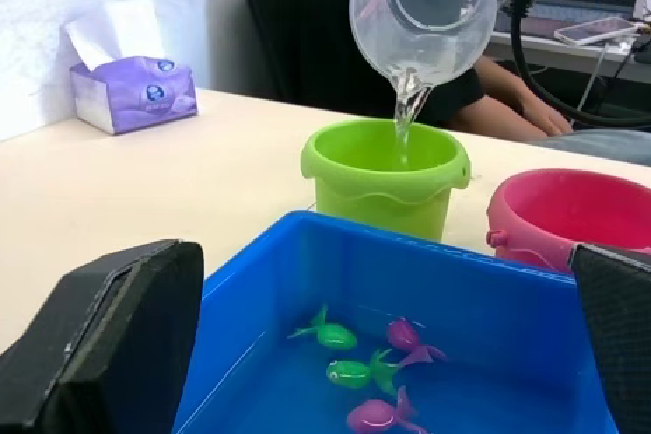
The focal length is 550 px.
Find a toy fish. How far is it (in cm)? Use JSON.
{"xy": [364, 413], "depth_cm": 27.0}
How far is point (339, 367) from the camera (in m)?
0.30
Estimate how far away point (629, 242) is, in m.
0.35
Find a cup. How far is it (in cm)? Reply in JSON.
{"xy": [424, 4], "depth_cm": 37.5}
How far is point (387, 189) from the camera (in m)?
0.34
